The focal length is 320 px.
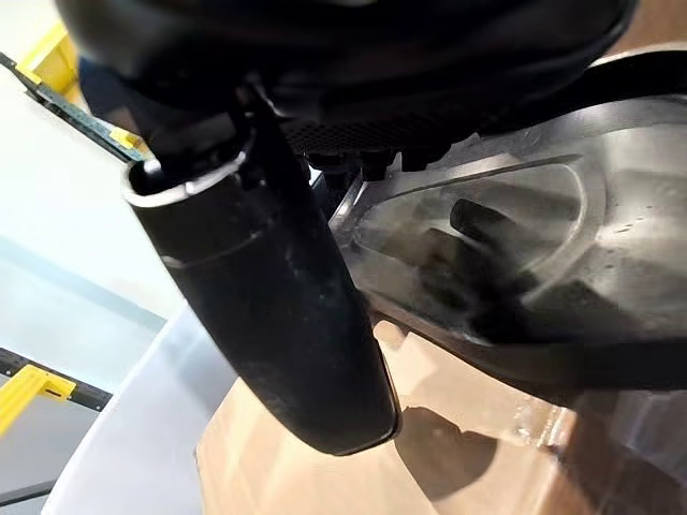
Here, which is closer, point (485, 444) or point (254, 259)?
point (254, 259)

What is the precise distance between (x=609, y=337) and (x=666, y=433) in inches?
1.13

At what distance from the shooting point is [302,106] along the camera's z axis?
0.194 feet

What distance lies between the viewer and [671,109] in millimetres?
121

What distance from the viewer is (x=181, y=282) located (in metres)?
0.07

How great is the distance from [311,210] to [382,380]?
46 mm

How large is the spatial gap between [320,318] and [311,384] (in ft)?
0.05

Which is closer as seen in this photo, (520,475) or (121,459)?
(520,475)

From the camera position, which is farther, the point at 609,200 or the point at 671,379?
the point at 609,200

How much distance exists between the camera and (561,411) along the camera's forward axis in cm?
9.3

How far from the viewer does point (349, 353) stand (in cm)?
7.4

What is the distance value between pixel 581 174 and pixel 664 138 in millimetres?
27

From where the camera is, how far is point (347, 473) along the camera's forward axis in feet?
0.45

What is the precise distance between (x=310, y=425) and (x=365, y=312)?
0.03 meters

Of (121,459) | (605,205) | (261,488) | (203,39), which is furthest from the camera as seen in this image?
(121,459)

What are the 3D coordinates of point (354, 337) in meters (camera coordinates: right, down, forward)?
(0.003, 0.016, 0.075)

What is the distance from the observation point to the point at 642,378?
0.09m

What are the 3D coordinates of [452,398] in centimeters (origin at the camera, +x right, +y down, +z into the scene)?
(4.0, 4.8, 12.0)

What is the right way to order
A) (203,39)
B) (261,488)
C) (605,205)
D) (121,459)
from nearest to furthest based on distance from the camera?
(203,39), (605,205), (261,488), (121,459)

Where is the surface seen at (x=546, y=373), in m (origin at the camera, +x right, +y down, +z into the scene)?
(0.061, 0.032, 0.098)

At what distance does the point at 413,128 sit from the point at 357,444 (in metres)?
0.08

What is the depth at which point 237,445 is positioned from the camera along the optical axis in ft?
0.70

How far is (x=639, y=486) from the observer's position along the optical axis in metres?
0.08
